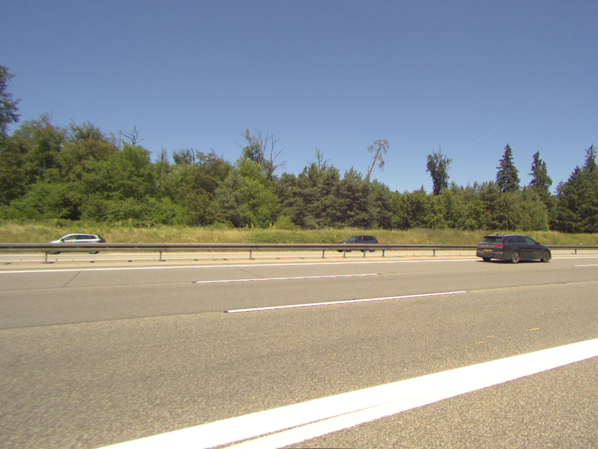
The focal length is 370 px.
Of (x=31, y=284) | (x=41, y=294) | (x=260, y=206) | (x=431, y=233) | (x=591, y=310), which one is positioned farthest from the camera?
(x=260, y=206)

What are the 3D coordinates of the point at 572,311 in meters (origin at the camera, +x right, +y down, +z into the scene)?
(5.11, 1.55, 6.56)

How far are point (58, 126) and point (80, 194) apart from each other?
25776 millimetres

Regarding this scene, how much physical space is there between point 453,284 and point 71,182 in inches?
2433

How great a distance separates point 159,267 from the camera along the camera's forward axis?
12286 millimetres

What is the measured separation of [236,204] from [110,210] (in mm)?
17393

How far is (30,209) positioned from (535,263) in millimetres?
57621

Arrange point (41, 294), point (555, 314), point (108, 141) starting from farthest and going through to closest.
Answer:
point (108, 141), point (41, 294), point (555, 314)

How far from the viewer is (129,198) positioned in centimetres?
5700

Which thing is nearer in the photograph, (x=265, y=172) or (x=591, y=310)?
(x=591, y=310)

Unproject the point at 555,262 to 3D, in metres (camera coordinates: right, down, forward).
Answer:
(12.48, 1.75, 17.14)

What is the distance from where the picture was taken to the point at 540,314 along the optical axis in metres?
6.32

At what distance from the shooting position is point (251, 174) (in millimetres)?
74330

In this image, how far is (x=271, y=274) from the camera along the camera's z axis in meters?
11.0

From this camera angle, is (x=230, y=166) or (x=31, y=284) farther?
(x=230, y=166)

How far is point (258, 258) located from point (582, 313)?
38.7 feet

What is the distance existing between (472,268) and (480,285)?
14.6 feet

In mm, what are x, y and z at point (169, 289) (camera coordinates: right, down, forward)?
(-2843, 1382, 8293)

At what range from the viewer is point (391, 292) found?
27.8ft

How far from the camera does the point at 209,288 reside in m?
8.48

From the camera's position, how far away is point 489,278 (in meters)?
10.9

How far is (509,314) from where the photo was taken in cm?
619

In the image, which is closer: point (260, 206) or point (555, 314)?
point (555, 314)
